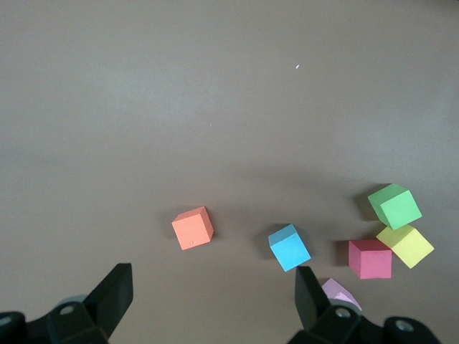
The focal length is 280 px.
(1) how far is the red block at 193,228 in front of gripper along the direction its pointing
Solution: The red block at 193,228: 37.1 centimetres.
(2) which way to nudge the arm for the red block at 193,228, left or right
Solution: I'd say left.
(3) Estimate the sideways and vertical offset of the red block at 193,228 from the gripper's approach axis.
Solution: Go 6.4 centimetres to the left and 7.5 centimetres down.
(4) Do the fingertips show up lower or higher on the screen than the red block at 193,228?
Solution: The fingertips are lower in the picture.
